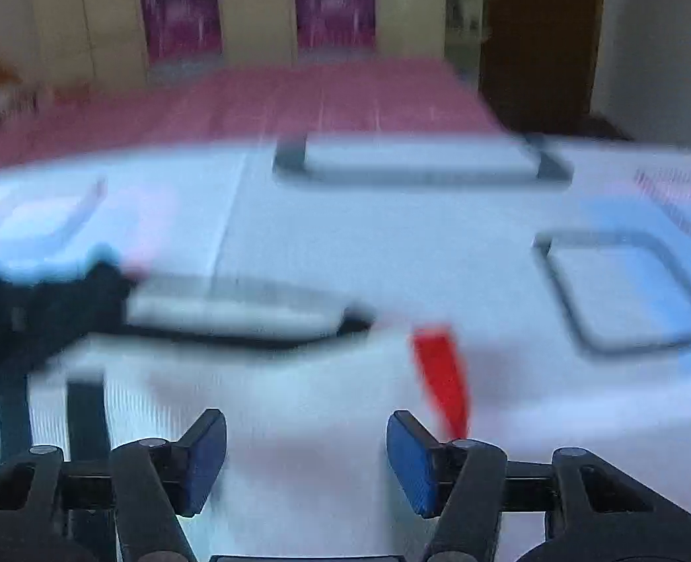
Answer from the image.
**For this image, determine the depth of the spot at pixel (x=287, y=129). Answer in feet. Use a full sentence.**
The z-distance from the camera to the spot at pixel (x=287, y=129) is 3.8 feet.

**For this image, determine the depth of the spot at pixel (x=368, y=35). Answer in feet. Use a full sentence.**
The z-distance from the camera to the spot at pixel (x=368, y=35) is 7.2 feet.

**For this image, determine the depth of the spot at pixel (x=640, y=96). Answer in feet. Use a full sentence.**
The z-distance from the camera to the spot at pixel (x=640, y=96) is 8.1 feet.

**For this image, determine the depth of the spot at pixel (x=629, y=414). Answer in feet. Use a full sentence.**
The z-distance from the camera to the spot at pixel (x=629, y=414) is 0.6 feet.

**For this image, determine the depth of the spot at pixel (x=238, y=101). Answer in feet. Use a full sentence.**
The z-distance from the camera to the spot at pixel (x=238, y=101) is 4.5 feet.

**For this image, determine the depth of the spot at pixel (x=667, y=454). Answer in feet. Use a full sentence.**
The z-distance from the camera to the spot at pixel (x=667, y=454) is 0.6 feet.

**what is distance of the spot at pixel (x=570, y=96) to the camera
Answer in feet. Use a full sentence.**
Along the camera's viewing axis, the spot at pixel (x=570, y=96) is 9.5 feet out.

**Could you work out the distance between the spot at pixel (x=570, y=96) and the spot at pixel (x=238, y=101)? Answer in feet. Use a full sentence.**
The distance separating the spot at pixel (x=570, y=96) and the spot at pixel (x=238, y=101) is roughly 8.2 feet.

